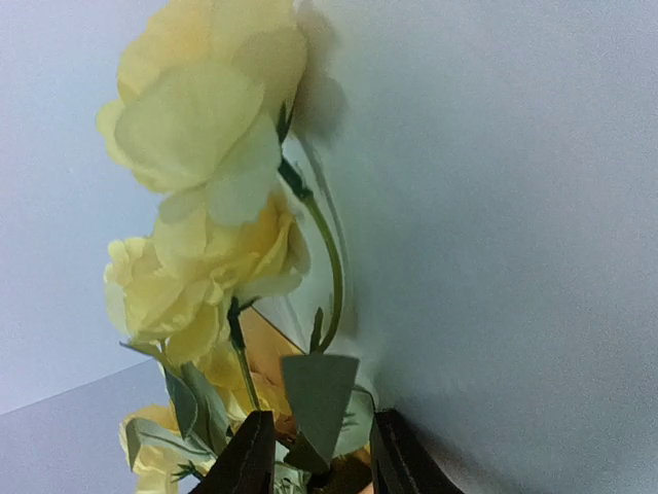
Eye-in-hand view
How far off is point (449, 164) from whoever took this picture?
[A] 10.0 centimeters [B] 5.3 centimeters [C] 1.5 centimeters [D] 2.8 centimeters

B

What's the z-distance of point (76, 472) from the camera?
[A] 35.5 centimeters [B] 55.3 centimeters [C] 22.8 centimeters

B

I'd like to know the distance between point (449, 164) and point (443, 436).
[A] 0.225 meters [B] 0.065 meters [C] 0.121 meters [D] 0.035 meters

B

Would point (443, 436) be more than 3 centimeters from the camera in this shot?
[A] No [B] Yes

B

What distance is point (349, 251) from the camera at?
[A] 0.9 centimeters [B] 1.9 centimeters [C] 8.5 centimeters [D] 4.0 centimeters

C

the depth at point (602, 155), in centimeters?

3.1 centimeters

